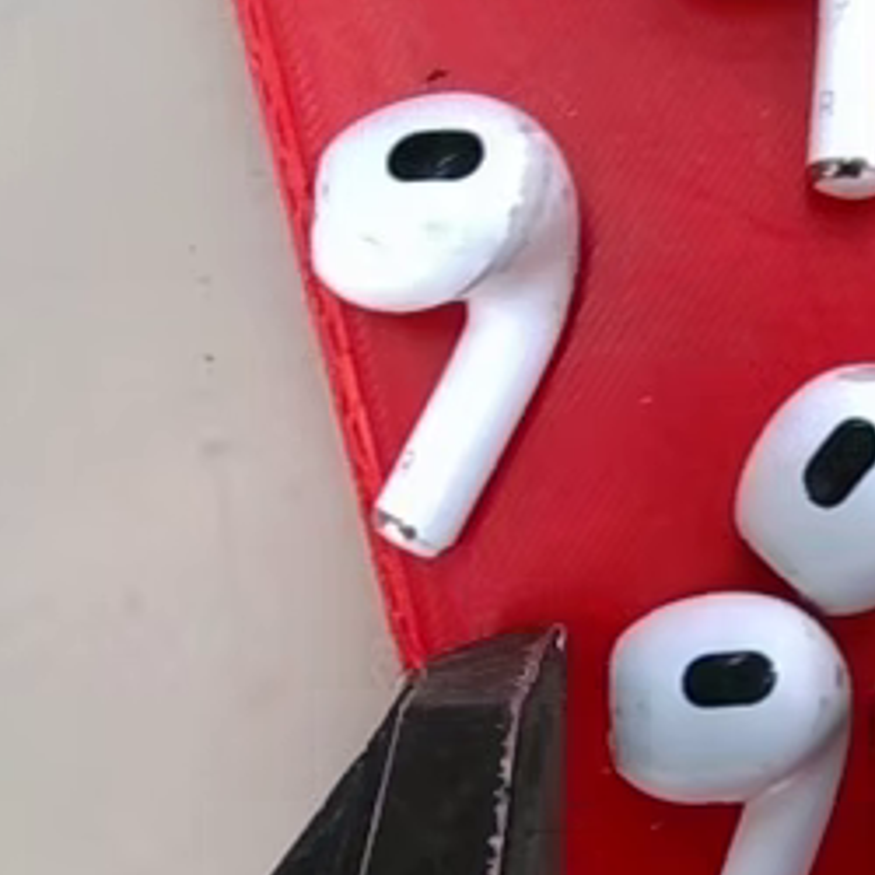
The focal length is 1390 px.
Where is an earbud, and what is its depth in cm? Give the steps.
Position in the image: (446, 194)
Endpoints: (444, 96), (444, 547)
Size in pixels = 547 - 96 = 451 px
Actual size ≈ 3.2 cm
Depth = focal length × actual size / size in pixels = 1390 × 3.2 / 451 = 9.9 cm
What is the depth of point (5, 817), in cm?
11.7
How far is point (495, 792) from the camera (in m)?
0.072
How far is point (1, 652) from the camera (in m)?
0.115
